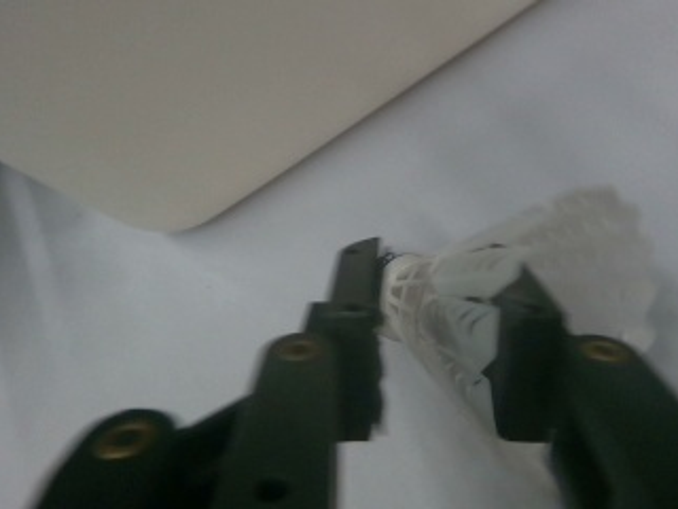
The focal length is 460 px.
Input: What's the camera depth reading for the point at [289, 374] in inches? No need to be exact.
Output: 3 in
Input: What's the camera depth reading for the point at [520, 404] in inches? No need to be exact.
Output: 3 in
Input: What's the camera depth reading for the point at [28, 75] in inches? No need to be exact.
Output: 4 in
